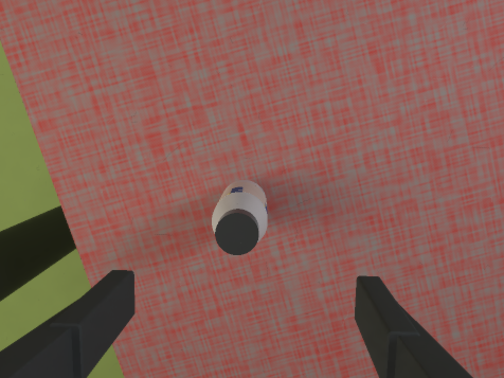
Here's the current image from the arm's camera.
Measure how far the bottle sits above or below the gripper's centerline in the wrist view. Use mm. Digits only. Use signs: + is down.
-4

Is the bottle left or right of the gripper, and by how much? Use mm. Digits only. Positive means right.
-12

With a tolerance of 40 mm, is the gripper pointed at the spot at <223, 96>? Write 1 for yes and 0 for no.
0

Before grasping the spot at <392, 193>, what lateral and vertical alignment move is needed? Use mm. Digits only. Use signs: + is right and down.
(124, -2)

